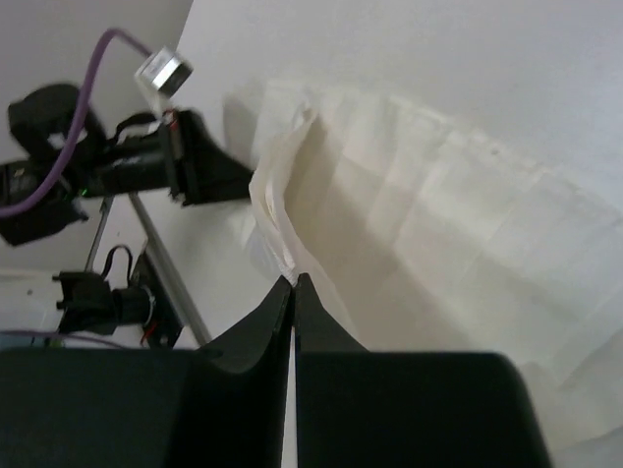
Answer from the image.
pixel (x=503, y=440)/pixel (x=48, y=76) farther from lens:
pixel (x=48, y=76)
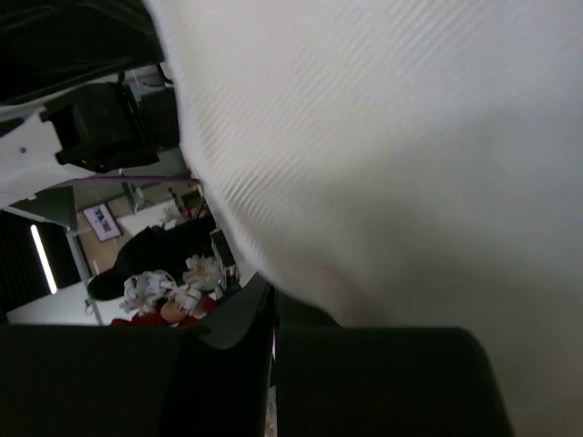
pixel (x=355, y=47)/pixel (x=74, y=218) farther from lens:
pixel (x=74, y=218)
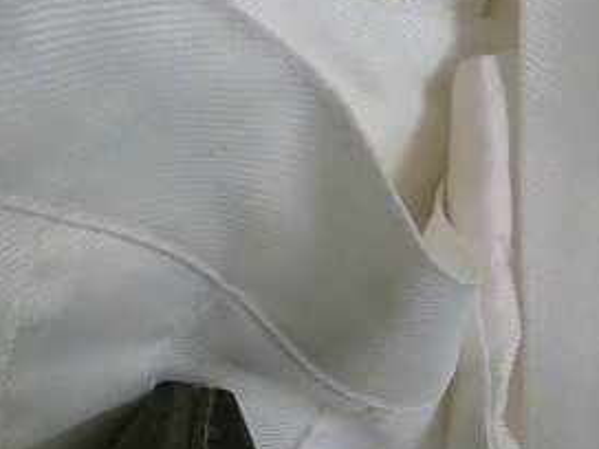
pixel (x=252, y=78)/pixel (x=472, y=161) farther from lens:
pixel (x=472, y=161)
